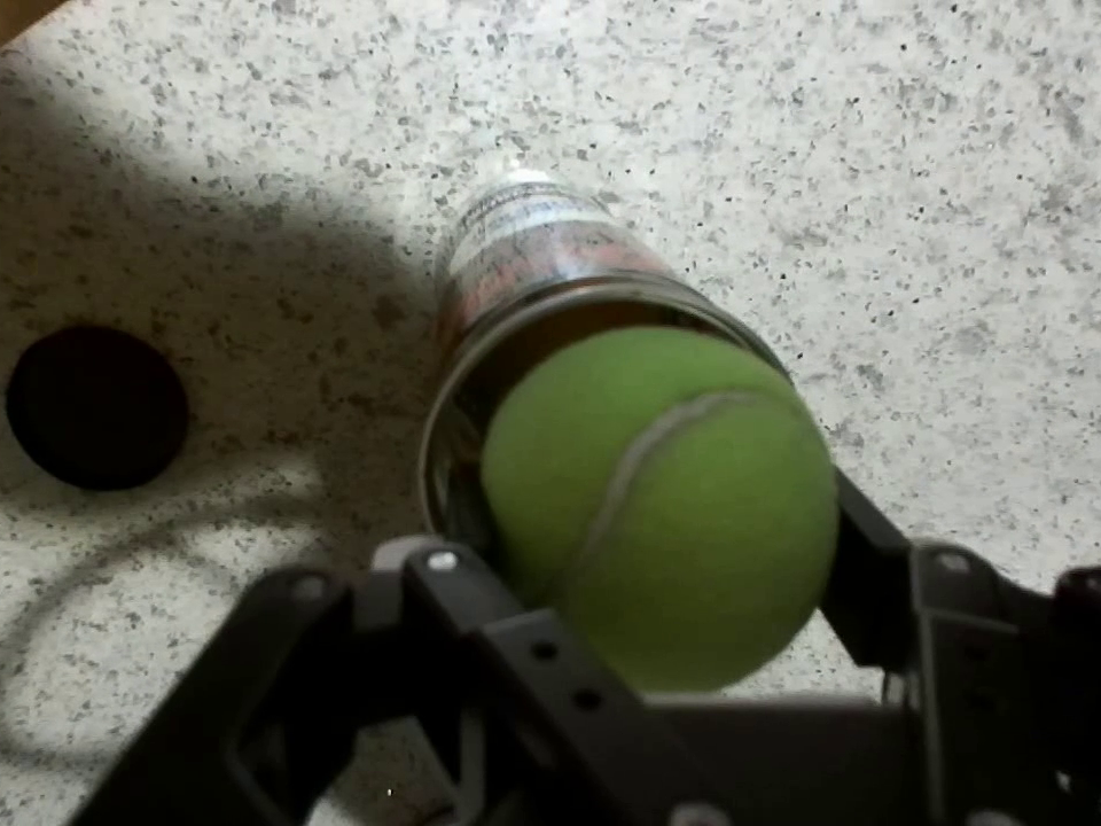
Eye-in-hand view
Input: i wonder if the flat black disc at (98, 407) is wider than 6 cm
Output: yes
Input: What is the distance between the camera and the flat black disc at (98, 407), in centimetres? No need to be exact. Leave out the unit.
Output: 38
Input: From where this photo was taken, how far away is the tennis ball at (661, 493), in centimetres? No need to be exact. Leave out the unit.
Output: 13
